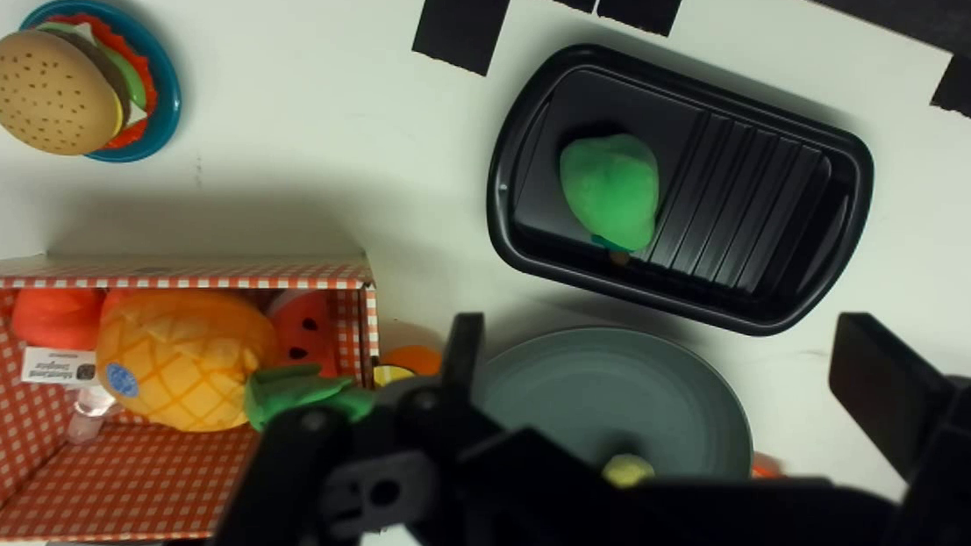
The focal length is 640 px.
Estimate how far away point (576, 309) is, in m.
0.484
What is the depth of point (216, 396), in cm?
35.4
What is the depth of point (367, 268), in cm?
40.3
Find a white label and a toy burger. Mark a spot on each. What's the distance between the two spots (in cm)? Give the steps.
White label: at (53, 366), depth ≈ 37.5 cm
Toy burger: at (72, 85), depth ≈ 34.5 cm
Difference in the image plane ≈ 15.9 cm
Depth difference = 37.5 - 34.5 = 3.0 cm
Distance = √(difference in the image plane² + depth difference²) = √(15.9² + 3.0²) = 16.2 cm
